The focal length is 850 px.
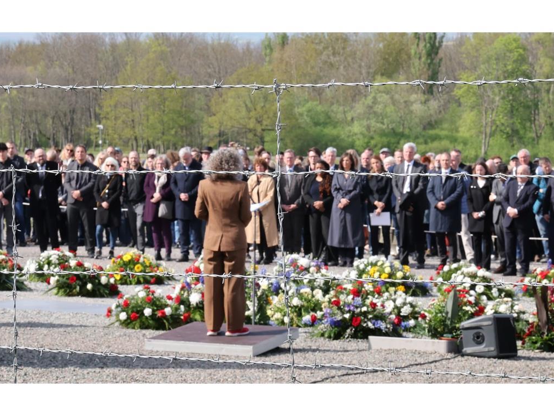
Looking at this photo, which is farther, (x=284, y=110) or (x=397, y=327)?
(x=284, y=110)

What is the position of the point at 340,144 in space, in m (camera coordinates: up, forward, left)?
(4.88, 65.41, -4.86)

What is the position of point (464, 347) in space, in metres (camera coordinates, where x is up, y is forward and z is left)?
(-1.18, 7.18, -1.57)

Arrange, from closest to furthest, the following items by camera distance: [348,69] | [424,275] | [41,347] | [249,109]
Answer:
[41,347] < [424,275] < [249,109] < [348,69]

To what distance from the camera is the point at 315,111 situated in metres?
67.7

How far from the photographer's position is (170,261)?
15.7 metres

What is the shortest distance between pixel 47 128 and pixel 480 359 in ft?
161

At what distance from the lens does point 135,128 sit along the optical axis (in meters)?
64.0

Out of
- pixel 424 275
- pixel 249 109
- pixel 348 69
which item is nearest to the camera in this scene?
pixel 424 275

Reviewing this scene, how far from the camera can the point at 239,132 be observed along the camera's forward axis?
62.1 meters

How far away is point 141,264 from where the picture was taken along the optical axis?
12.6 metres

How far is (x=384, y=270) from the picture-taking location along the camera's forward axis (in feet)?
35.3

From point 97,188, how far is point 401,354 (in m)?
9.82

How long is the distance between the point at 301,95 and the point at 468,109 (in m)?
13.3

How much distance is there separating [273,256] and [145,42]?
61.4 meters

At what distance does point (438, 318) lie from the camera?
25.5 feet

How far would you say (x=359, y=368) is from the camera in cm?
576

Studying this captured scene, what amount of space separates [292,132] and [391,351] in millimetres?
57698

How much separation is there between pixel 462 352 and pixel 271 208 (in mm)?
7298

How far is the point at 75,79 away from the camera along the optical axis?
204 ft

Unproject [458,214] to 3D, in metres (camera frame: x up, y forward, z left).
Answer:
(-0.11, 14.21, -3.02)

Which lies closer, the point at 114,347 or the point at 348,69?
the point at 114,347

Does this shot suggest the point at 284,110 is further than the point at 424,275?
Yes
